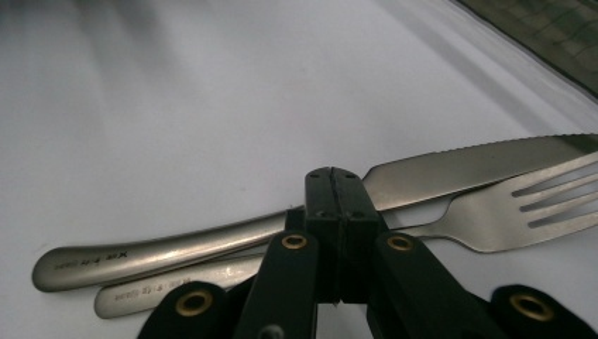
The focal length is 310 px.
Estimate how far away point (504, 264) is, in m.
0.10
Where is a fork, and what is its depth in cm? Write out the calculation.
Pixel: (492, 215)
Endpoints: (494, 186), (513, 248)
Apparent span = sqrt((513 - 494)^2 + (248 - 186)^2) = 65 px
Physical span: about 2.2 cm
Depth = focal length * physical span / apparent span = 310 * 2.2 / 65 = 10.5 cm
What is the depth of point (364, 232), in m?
0.07
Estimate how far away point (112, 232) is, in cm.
13.0
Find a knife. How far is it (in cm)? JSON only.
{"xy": [405, 181], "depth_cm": 11.9}
